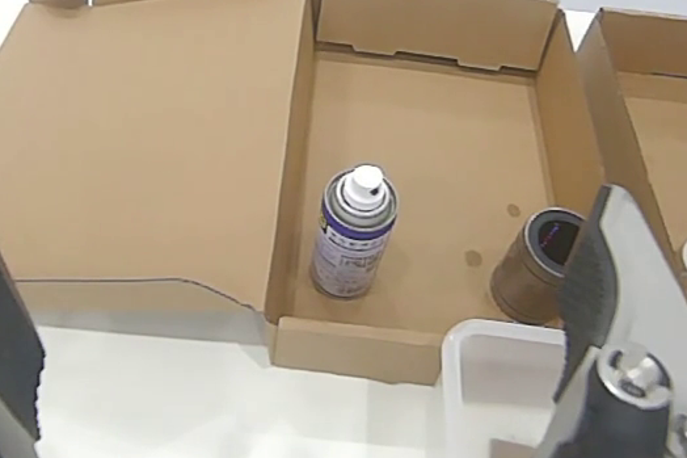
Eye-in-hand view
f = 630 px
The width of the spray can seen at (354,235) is 1.6 inches.
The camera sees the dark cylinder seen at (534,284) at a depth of 15.3 inches.
